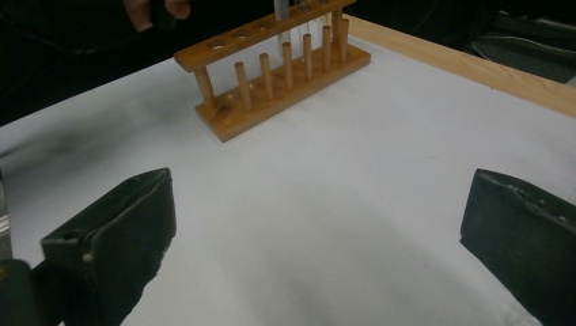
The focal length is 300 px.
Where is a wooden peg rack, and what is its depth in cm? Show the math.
Position in the image: (234, 110)
Edges: (203, 95), (346, 36)
Size in pixels = √((346 - 203)² + (95 - 36)²) = 155 px
Actual size ≈ 19.6 cm
Distance from the camera = focal length × actual size / size in pixels = 300 × 19.6 / 155 = 37.9 cm
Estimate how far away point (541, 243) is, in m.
0.065
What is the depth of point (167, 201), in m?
0.082
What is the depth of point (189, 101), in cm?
39.8
